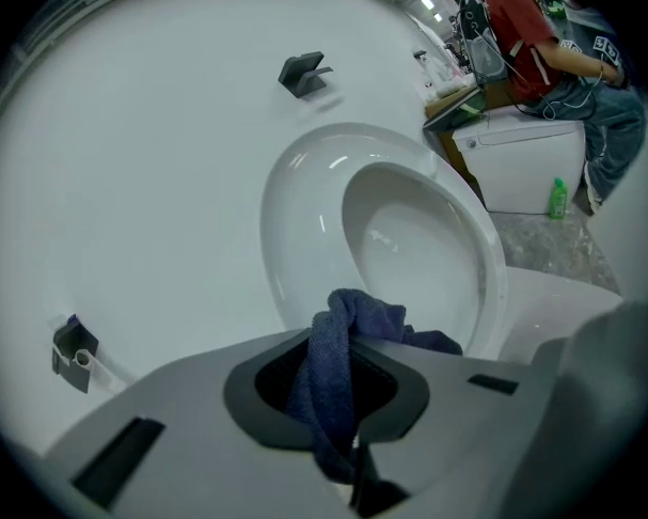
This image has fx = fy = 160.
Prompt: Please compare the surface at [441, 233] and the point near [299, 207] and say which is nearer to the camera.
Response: point near [299, 207]

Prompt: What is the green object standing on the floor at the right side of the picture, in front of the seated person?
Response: It is a green plastic bottle.

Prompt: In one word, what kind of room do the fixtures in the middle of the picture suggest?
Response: Bathroom

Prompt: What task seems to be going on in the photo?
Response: The gripper seems to be wiping down a glossy white fixture.

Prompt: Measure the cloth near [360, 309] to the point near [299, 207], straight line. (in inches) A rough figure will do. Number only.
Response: 4

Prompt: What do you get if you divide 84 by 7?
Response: Dividing 84 by 7 gives 12.

